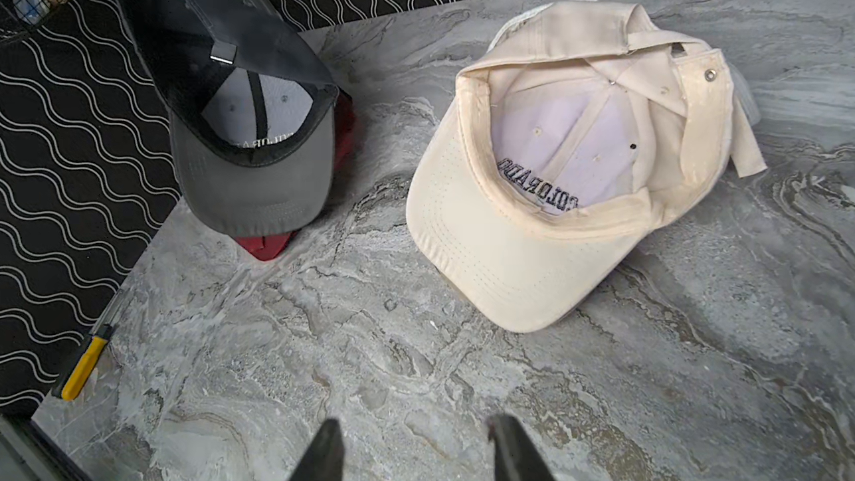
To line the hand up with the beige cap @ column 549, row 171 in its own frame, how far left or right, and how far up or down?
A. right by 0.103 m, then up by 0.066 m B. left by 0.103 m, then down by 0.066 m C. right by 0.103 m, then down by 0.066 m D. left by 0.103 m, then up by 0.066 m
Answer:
C. right by 0.103 m, then down by 0.066 m
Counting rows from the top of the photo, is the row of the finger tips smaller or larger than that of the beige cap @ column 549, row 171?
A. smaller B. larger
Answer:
B. larger
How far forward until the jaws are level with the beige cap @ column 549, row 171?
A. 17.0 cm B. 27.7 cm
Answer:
B. 27.7 cm
